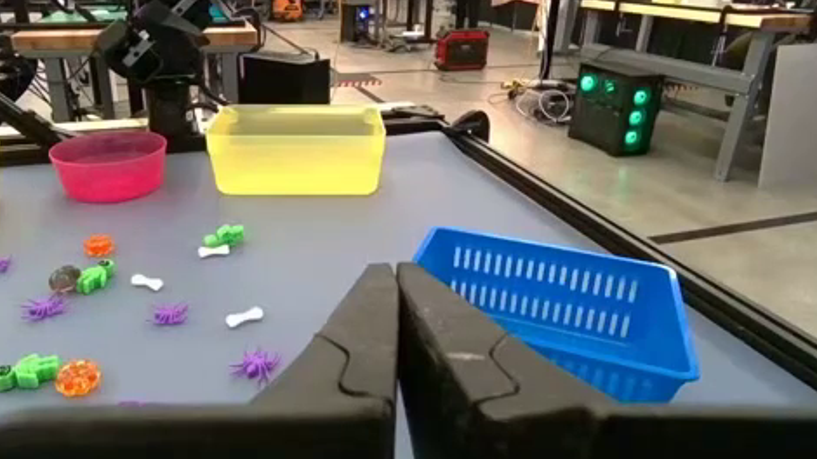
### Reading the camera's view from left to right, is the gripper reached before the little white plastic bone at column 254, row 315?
no

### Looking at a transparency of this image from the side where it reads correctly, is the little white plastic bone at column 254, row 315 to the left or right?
left

